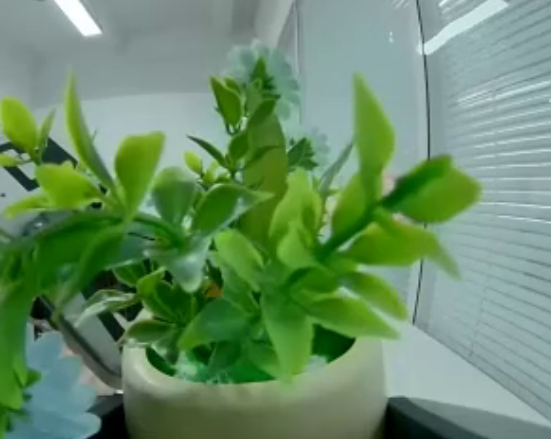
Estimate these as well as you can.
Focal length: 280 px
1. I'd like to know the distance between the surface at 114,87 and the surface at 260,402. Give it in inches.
134.1 in
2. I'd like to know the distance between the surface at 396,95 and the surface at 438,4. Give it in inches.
9.2 in
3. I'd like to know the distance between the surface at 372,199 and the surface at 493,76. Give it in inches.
20.3 in
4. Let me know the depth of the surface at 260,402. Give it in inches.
2.6 in
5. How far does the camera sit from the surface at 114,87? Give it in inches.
104.6 in
